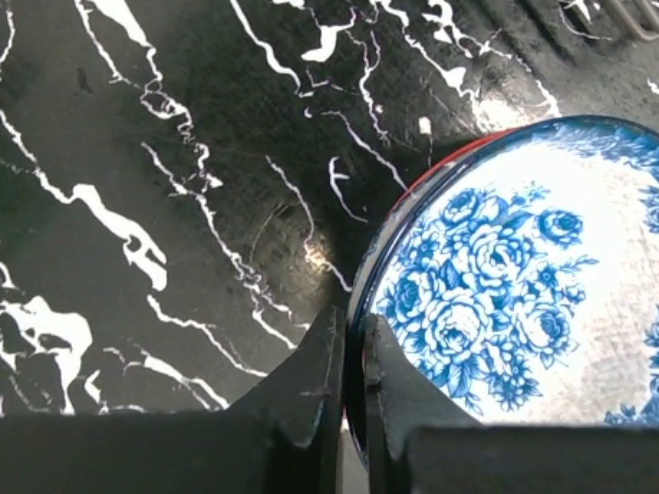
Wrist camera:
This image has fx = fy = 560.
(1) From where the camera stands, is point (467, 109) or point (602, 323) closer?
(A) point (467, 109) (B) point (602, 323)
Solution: B
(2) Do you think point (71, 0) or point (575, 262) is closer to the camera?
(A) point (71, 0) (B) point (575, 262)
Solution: B
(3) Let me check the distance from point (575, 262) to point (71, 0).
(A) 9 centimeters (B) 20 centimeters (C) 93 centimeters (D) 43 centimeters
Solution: B
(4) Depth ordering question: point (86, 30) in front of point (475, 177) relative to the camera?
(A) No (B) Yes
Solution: A
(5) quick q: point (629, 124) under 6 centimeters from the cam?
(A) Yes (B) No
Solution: B
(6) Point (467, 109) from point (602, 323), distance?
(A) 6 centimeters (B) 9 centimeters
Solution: B
